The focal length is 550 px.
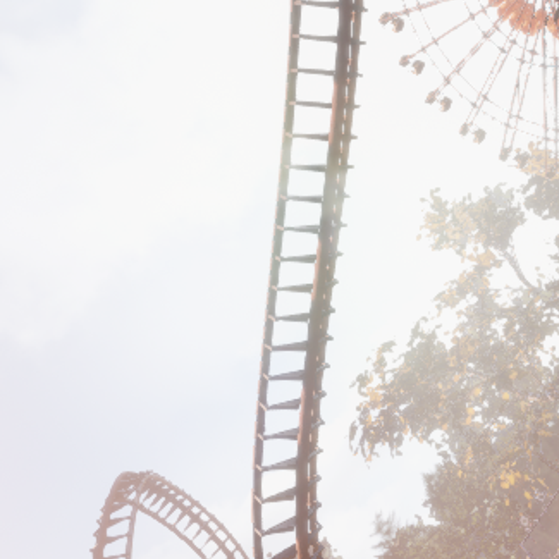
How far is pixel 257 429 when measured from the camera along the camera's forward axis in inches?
695

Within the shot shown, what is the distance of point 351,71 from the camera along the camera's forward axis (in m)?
15.3

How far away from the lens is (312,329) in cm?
1663

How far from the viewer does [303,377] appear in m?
17.2

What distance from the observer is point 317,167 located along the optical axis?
15172 mm

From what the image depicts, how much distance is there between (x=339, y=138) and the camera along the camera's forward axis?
14761 millimetres

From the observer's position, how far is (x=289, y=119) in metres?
14.9

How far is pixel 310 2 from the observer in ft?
44.2
